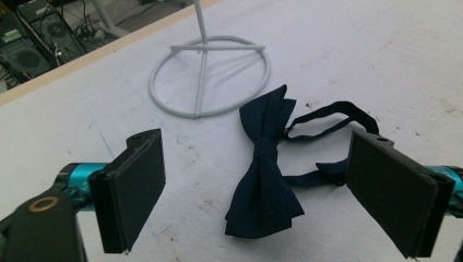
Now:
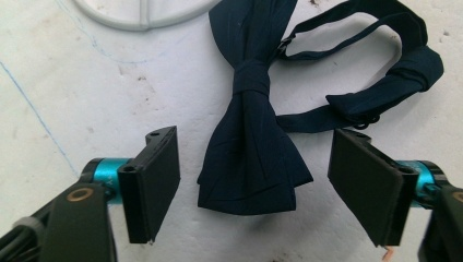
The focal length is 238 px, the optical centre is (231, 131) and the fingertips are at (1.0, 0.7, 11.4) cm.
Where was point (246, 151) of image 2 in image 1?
[260, 194]
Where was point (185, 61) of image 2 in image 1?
[221, 138]
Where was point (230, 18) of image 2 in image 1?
[253, 112]
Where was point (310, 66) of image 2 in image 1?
[306, 144]
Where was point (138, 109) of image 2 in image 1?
[187, 167]
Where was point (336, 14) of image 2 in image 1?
[321, 112]
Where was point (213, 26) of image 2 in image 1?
[241, 117]
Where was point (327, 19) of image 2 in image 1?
[315, 115]
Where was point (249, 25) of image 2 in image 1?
[265, 117]
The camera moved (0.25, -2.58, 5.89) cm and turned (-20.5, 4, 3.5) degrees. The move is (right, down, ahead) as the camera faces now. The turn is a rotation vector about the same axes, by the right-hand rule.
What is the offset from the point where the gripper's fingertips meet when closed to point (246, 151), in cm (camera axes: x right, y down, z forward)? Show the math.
In image 1: (260, 194)
Lens distortion: small
Without the rotation = (260, 194) rotated by (20.5, -4, -3.5) degrees = (244, 106)
Shift in y = 106 - 151 = -45 px
Pixels from centre = 106 - 131 = -25 px
Depth = (focal length * move down - pixels from centre * move ahead) / shift = (238 * (-2.58) - (-25) * 5.89) / (-45) = (-614.04 - (-147.25)) / (-45) = -466.79 / (-45) = 10.4 cm
Right of the camera = (x - centre x) * depth / focal length = (246 - 231) * 10.4 / 238 = 0.7 cm
Down from the camera = (y - centre y) * depth / focal length = (151 - 131) * 10.4 / 238 = 0.9 cm
Offset = (right, down, depth) - fingertips = (0.7, 0.9, 10.4) - (1.0, 0.7, 11.4) = (-0.3, 0.2, -1.0) cm
Between the fingers? yes
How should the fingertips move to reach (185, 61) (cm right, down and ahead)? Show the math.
In image 1: (221, 138)
Lens distortion: small
Without the rotation = (221, 138) rotated by (20.5, -4, -3.5) degrees = (201, 51)
Shift in x = 201 - 185 = 16 px
Pixels from centre = 201 - 231 = -30 px
Depth = (focal length * move right - pixels from centre * move ahead) / shift = (238 * 0.25 - (-30) * 5.89) / 16 = (59.5 - (-176.7)) / 16 = 236.2 / 16 = 14.8 cm
Right of the camera = (x - centre x) * depth / focal length = (185 - 231) * 14.8 / 238 = -2.9 cm
Down from the camera = (y - centre y) * depth / focal length = (61 - 131) * 14.8 / 238 = -4.4 cm
Offset = (right, down, depth) - fingertips = (-2.9, -4.4, 14.8) - (1.0, 0.7, 11.4) = (-3.9, -5.1, 3.4) cm
Between the fingers? no
